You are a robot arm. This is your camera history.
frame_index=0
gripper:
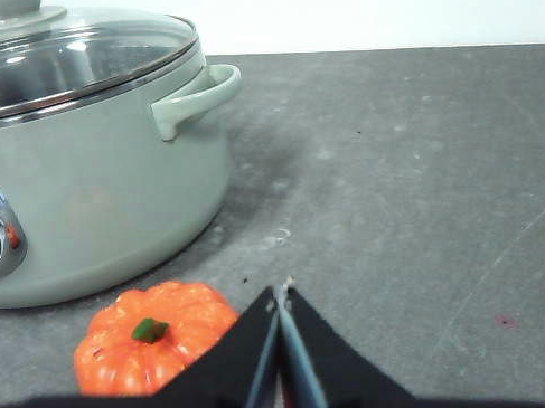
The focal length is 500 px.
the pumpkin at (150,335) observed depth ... 23 cm.
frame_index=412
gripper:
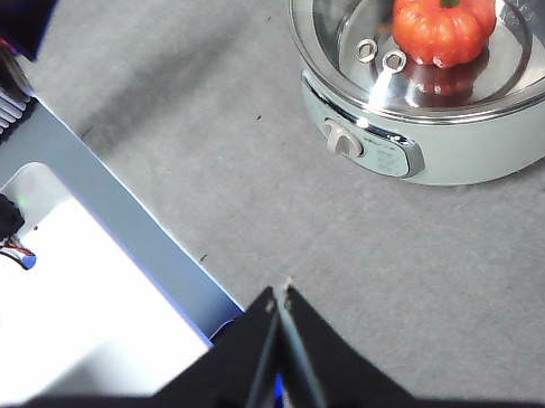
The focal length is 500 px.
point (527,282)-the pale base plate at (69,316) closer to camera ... Point (527,282).
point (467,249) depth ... 43 cm.
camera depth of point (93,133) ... 59 cm.
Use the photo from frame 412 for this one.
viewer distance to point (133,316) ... 50 cm.
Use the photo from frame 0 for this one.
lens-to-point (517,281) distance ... 30 cm.
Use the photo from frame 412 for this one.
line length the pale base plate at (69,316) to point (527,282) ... 43 cm.
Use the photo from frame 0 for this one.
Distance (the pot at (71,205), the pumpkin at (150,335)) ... 10 cm.
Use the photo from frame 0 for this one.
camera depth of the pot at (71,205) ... 29 cm.
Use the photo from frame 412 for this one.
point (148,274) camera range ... 51 cm.
